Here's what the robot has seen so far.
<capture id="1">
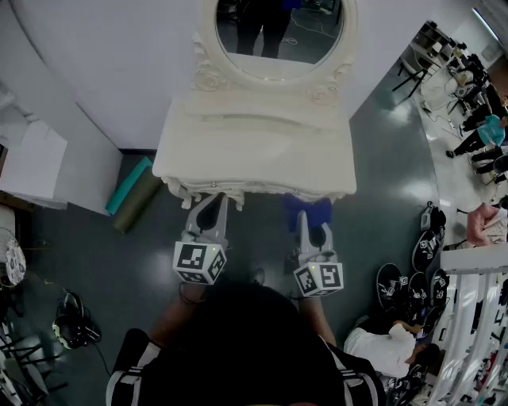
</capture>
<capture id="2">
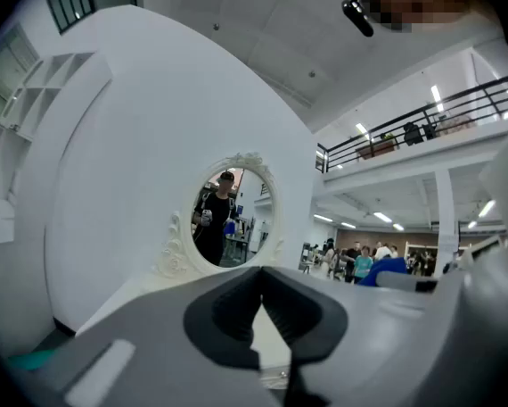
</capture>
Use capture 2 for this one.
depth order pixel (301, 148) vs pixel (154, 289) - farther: Pixel (301, 148).
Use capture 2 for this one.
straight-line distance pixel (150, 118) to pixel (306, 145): 107.3 cm.
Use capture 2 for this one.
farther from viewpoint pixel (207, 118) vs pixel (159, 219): Pixel (207, 118).
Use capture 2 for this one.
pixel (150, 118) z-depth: 55.9 cm.
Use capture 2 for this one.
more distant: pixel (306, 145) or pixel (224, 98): Pixel (306, 145).
